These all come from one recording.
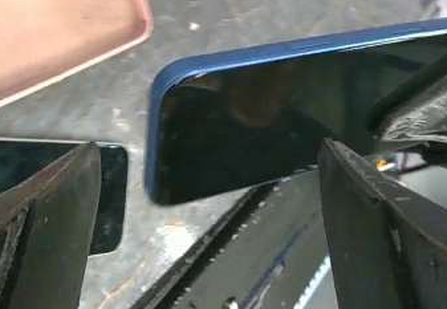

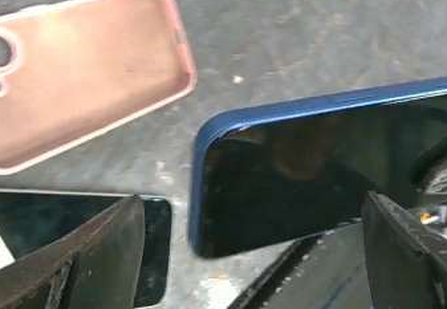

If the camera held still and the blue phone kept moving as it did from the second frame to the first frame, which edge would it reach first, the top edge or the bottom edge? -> The top edge
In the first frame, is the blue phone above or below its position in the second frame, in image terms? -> Above
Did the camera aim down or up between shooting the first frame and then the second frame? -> Up
